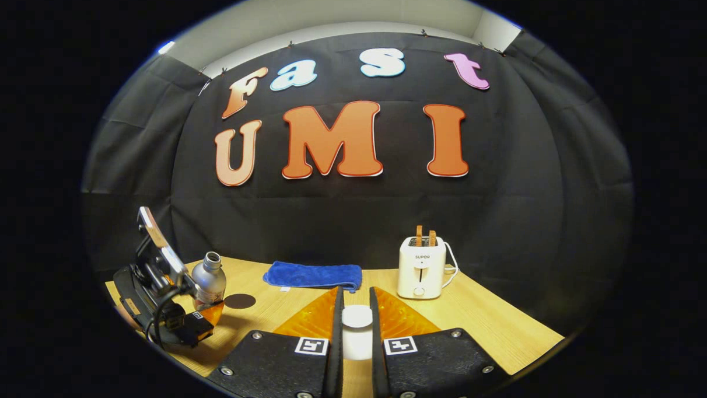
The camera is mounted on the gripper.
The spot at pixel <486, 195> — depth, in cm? approximately 54.4 centimeters
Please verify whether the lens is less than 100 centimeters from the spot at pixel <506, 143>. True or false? true
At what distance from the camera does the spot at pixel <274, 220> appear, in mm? approximately 694 millimeters
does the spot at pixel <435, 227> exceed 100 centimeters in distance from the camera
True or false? false
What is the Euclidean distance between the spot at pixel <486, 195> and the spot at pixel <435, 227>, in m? approximately 0.233 meters
